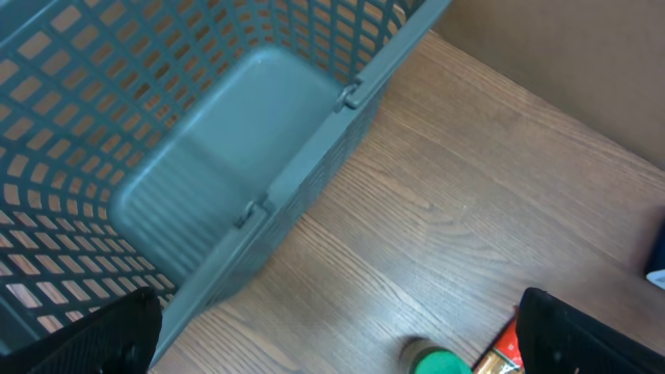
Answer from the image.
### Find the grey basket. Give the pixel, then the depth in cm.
208,156, 50.4 cm

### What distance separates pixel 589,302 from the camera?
44.6 cm

